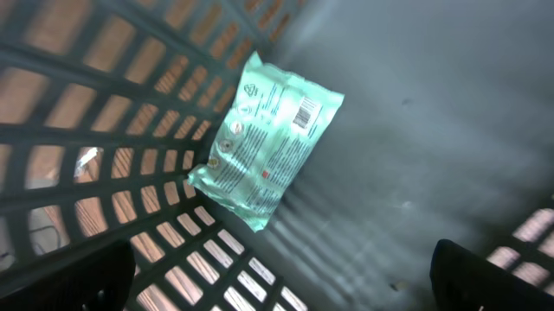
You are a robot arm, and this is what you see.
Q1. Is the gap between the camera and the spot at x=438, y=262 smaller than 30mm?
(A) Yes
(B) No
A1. (B) No

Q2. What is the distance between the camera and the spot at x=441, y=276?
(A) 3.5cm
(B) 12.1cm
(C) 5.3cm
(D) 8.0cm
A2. (D) 8.0cm

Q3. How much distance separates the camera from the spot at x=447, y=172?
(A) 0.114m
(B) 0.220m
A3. (B) 0.220m

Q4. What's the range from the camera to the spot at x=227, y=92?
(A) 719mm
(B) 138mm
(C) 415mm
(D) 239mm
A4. (D) 239mm

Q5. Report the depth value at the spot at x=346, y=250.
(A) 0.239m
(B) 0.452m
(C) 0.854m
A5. (A) 0.239m

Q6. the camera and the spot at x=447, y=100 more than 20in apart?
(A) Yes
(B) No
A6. (B) No

